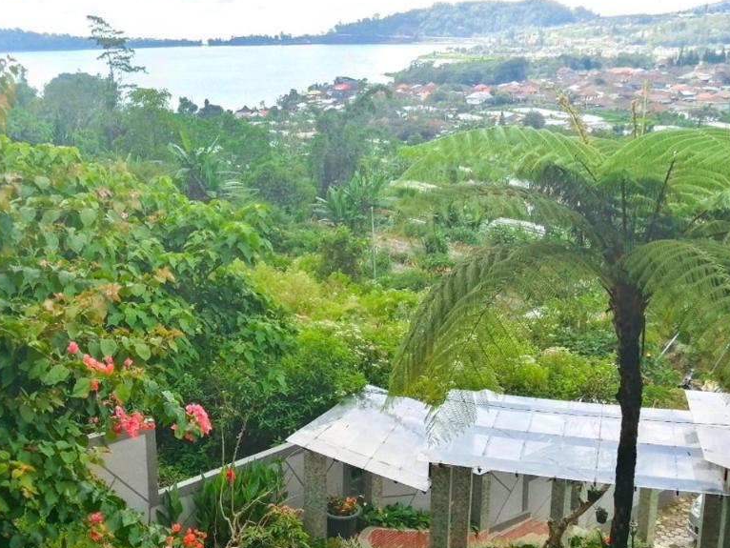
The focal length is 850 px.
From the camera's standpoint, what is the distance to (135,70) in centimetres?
3703

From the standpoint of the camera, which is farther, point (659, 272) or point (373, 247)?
point (373, 247)

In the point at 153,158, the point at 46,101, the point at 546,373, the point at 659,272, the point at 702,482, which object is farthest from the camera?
the point at 46,101

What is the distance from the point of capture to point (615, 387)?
11453 mm

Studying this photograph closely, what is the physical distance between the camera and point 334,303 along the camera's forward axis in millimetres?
15458

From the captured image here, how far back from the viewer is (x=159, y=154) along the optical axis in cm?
2952

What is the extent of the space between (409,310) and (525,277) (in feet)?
31.5

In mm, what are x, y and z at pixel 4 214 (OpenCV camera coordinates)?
(-1602, -263, 3641)

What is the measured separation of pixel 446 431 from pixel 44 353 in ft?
14.9

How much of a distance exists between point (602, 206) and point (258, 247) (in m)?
3.06

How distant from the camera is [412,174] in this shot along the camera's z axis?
19.8 feet

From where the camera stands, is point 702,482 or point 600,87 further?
point 600,87

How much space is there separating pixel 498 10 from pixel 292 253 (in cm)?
5686

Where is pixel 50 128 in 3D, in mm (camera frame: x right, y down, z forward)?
(-13459, -6262, 35263)

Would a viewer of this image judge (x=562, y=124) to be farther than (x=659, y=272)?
Yes

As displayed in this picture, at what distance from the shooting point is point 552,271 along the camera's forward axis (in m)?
5.66

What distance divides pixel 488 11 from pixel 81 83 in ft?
149

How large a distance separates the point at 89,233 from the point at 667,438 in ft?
19.6

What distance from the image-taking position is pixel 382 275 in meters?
22.6

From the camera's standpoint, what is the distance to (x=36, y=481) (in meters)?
3.30

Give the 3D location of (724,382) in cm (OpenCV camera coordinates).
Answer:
(197, 60, 487)

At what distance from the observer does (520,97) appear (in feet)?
126

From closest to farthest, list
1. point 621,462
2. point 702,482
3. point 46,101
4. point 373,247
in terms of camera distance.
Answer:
point 621,462, point 702,482, point 373,247, point 46,101
